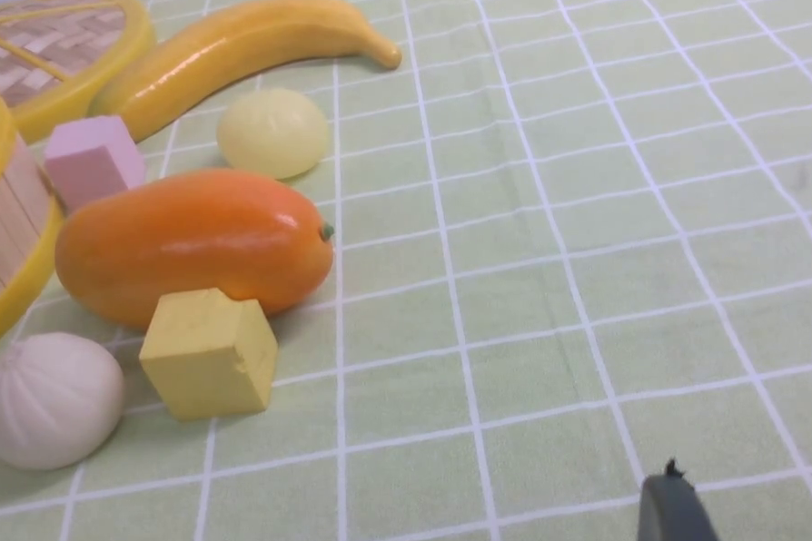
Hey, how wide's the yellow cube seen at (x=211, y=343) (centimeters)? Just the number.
5.2
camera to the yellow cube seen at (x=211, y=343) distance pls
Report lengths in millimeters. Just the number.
301
